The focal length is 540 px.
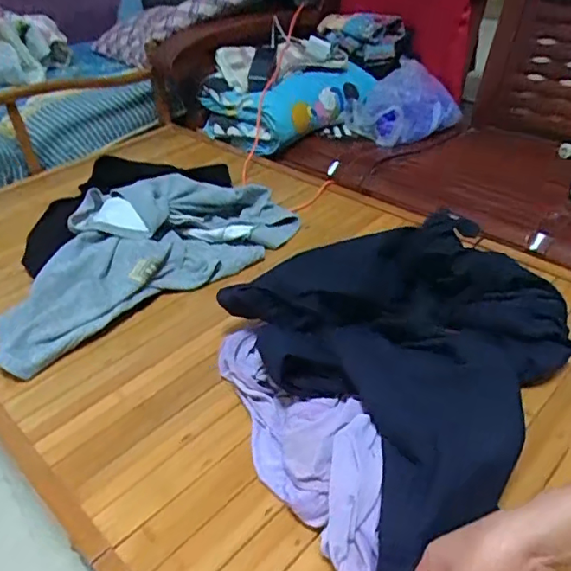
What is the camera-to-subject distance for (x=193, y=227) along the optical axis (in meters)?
0.937

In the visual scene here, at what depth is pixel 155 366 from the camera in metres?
0.756

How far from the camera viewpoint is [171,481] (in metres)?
0.622

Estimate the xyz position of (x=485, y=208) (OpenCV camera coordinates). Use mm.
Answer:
(377, -146, 1013)

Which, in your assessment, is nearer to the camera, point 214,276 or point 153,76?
point 214,276

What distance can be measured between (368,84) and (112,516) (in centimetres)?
108.8

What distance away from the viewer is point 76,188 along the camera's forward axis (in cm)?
110.4

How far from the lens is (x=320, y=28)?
1.387 metres

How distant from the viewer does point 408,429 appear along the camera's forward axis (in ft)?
1.925

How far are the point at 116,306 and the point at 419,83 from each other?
2.832ft

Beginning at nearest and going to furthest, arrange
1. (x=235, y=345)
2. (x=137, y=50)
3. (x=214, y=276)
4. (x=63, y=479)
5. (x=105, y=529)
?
(x=105, y=529) → (x=63, y=479) → (x=235, y=345) → (x=214, y=276) → (x=137, y=50)

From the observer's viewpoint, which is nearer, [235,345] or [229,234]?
[235,345]

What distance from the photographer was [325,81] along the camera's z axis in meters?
1.237

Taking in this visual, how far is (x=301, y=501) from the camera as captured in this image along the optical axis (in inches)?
22.10

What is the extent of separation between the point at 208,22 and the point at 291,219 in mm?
621

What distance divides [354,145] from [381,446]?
0.863 meters

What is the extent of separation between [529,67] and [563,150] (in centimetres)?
21.8

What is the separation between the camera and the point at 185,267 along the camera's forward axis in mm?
878

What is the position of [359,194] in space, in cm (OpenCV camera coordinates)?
(14.9, -18.4, 108.3)

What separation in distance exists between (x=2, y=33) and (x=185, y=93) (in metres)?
0.586

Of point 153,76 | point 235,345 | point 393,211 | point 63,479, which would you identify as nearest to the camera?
point 63,479

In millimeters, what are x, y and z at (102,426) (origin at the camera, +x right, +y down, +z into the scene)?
(-234, 181, 688)
